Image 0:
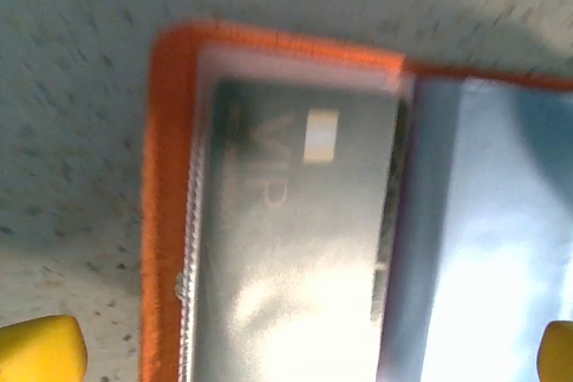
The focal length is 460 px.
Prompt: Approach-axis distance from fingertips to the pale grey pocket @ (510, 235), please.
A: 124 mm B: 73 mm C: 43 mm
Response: C

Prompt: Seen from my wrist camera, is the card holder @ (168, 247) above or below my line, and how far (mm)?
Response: 19 mm up

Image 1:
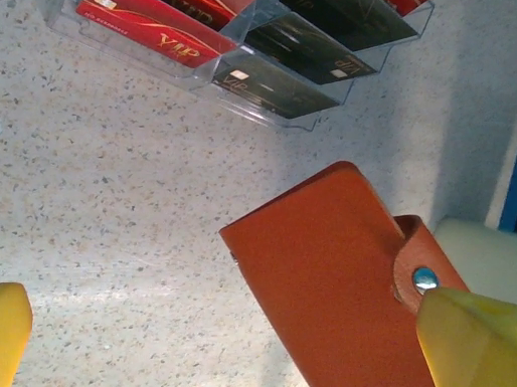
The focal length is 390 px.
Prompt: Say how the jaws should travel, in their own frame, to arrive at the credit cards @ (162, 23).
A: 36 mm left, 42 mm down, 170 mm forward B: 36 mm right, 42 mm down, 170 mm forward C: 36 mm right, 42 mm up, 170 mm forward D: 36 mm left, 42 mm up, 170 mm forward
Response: D

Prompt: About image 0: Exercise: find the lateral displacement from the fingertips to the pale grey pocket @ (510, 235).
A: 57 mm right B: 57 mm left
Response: A

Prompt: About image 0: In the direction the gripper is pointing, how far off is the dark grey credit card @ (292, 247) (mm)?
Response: 15 mm

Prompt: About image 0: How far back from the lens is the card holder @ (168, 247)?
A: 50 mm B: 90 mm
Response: B

